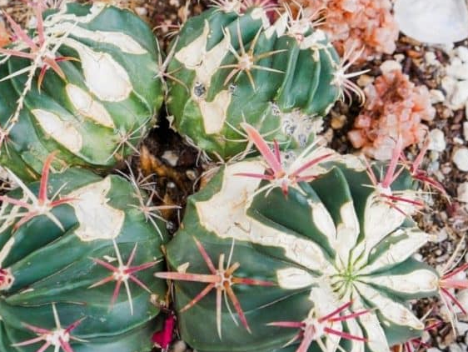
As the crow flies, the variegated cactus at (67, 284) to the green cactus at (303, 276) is 8.5 cm.
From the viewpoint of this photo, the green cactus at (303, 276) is 34.6 cm away.
